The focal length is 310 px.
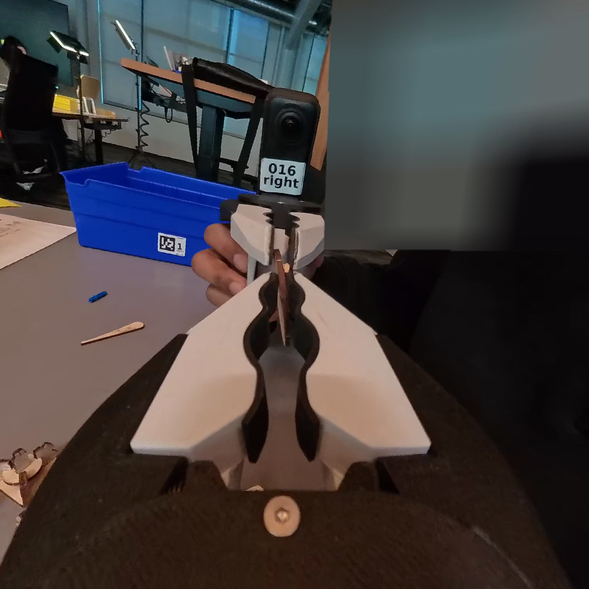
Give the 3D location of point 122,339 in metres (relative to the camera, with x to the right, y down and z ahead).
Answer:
(-0.169, 0.045, 0.298)

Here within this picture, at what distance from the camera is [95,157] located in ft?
13.92

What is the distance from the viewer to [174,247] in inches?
18.36

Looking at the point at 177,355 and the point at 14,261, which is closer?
the point at 177,355

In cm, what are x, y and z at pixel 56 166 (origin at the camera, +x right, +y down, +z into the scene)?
(-168.0, -89.9, 217.6)

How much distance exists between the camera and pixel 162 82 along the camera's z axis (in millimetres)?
1438

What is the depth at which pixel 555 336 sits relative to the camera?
0.20m

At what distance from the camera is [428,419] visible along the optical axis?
7.0 centimetres

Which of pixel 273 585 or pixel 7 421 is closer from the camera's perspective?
pixel 273 585

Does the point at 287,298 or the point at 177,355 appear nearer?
the point at 177,355

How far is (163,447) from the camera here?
0.204 feet

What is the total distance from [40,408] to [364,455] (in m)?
0.25

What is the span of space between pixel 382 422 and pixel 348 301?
1.070 ft

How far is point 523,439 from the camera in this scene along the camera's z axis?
7.77 inches

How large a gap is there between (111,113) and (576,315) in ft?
17.00

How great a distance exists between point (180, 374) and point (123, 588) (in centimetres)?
4.4

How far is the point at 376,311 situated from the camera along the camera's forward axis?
0.40 m

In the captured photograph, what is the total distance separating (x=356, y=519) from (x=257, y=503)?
0.054 ft

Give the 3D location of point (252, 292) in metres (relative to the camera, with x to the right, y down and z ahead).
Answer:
(-0.016, 0.000, 0.116)

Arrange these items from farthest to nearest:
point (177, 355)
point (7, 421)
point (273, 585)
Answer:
point (7, 421) → point (177, 355) → point (273, 585)

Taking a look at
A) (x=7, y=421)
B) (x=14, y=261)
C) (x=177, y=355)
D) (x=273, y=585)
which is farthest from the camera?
(x=14, y=261)

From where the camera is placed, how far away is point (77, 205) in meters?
0.42

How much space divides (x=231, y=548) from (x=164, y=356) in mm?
53
